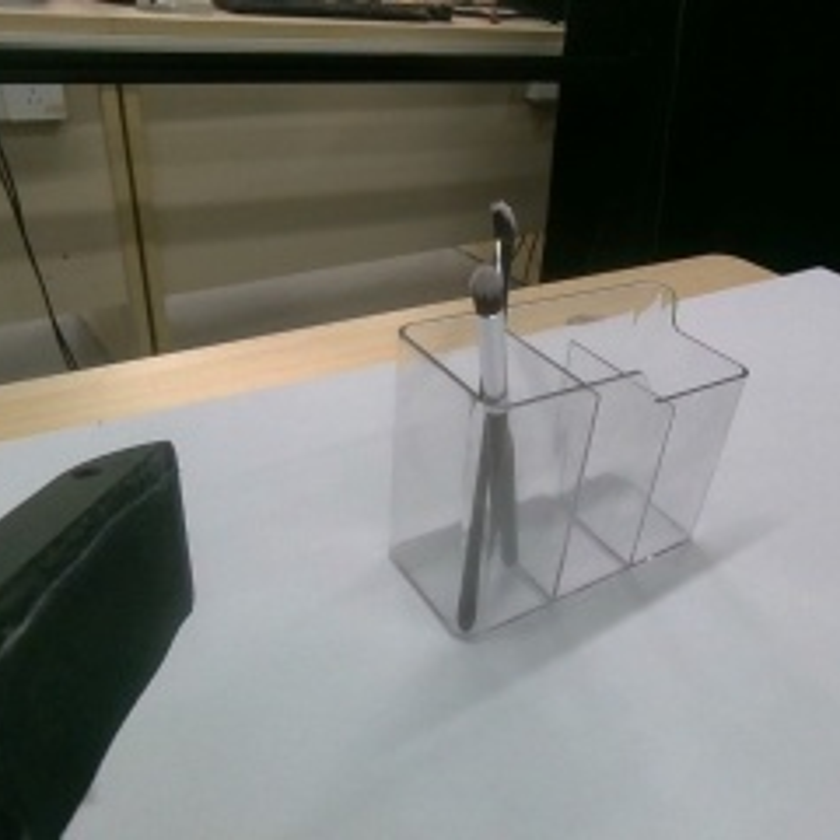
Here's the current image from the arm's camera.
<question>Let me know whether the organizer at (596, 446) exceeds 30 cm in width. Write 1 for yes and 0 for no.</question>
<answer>0</answer>
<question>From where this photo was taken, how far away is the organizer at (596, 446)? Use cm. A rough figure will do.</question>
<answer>That's 26 cm.</answer>
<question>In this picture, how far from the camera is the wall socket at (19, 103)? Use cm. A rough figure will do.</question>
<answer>115 cm from the camera.</answer>
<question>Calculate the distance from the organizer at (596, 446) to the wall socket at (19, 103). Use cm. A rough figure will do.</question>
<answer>It's about 125 cm.</answer>
